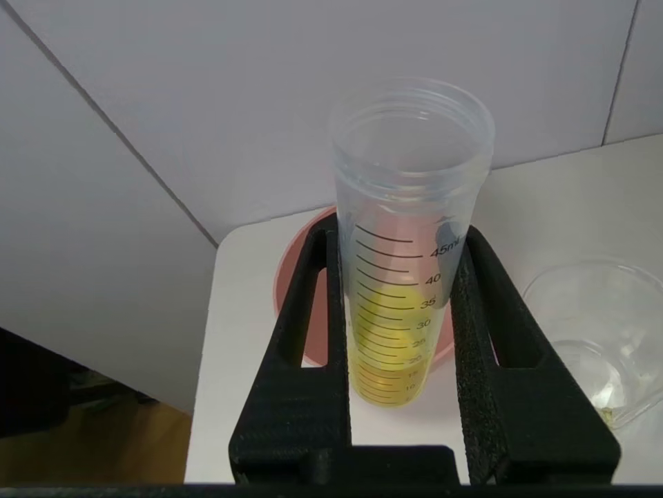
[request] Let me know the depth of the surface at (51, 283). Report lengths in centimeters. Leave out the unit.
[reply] 54.5
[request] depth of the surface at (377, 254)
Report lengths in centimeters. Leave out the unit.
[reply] 10.3
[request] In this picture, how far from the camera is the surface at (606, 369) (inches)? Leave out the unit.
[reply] 11.7
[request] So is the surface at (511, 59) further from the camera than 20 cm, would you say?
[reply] Yep.
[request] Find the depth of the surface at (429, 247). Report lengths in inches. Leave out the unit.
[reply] 3.9
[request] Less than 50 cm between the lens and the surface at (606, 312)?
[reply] Yep.
